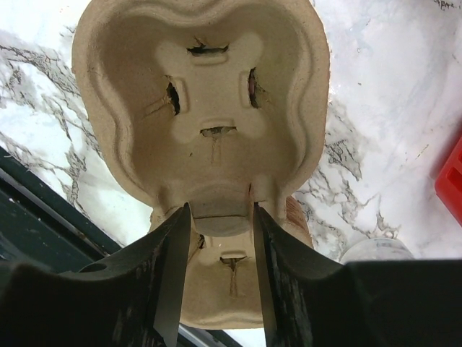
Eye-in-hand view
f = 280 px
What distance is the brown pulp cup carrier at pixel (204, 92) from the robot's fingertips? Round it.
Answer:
approximately 7 cm
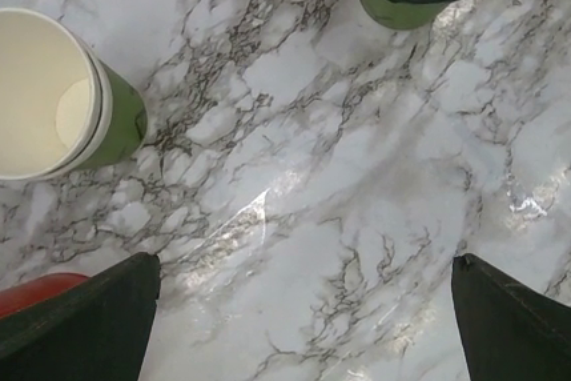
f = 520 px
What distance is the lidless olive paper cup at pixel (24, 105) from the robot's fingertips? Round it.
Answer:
approximately 27 cm
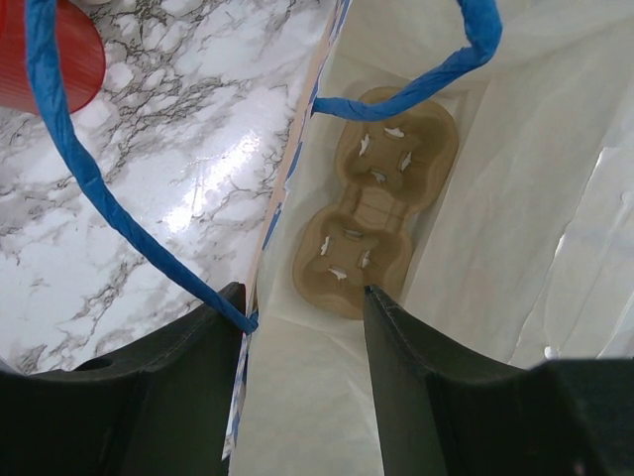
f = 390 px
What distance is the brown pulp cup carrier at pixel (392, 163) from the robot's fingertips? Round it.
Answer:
approximately 26 cm
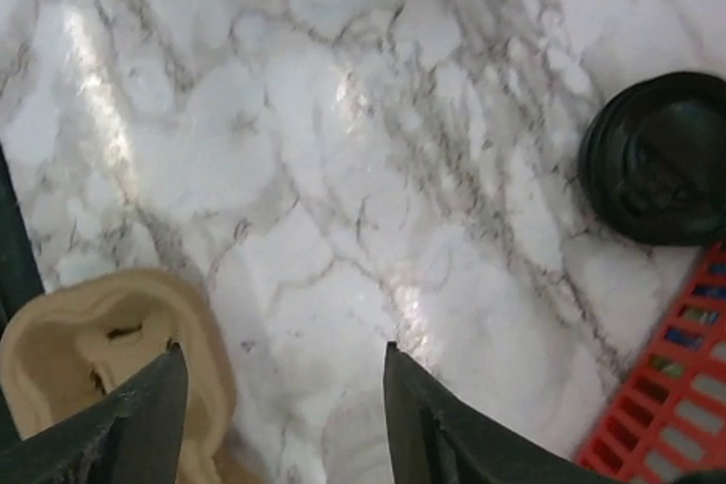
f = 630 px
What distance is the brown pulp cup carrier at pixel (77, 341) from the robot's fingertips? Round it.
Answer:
approximately 22 cm
